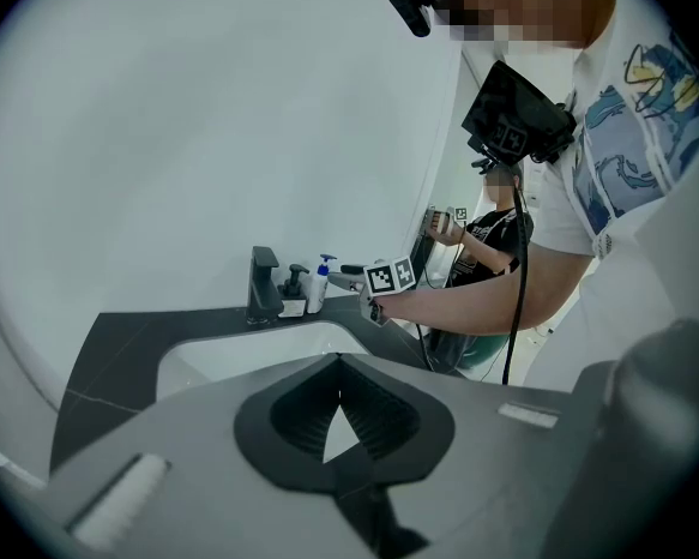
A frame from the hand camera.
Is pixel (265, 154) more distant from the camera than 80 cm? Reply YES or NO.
NO

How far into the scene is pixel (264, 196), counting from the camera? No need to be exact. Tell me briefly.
About 36 cm.

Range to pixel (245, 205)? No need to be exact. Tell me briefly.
Depth: 35 cm.

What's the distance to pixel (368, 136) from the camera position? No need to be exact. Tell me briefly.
44 cm or so.

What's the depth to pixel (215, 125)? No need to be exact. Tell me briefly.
I'd say 23 cm.

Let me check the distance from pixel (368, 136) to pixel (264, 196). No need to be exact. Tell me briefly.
roughly 35 cm

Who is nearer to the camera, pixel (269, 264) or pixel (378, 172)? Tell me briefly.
Looks like pixel (269, 264).

